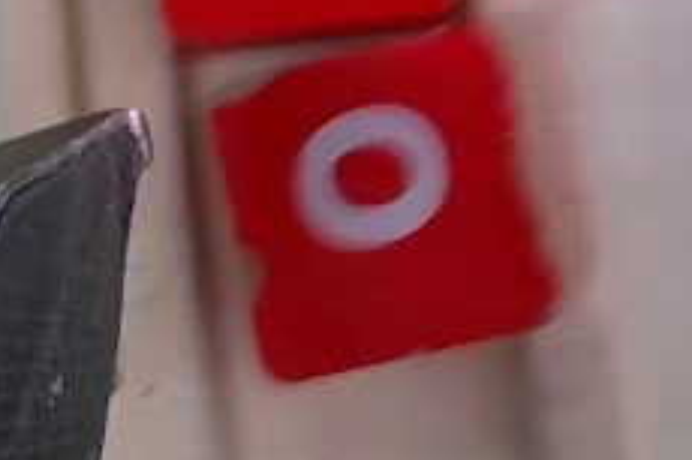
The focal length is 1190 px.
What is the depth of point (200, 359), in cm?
11.5
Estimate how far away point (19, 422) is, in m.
0.071
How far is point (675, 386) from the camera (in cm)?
11.9
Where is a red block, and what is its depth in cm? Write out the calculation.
Position in the image: (368, 163)
Edges: (347, 56), (416, 352)
Apparent span = sqrt((416 - 347)^2 + (352 - 56)^2) = 304 px
True span: about 2.9 cm
Distance = focal length * true span / apparent span = 1190 * 2.9 / 304 = 11.4 cm
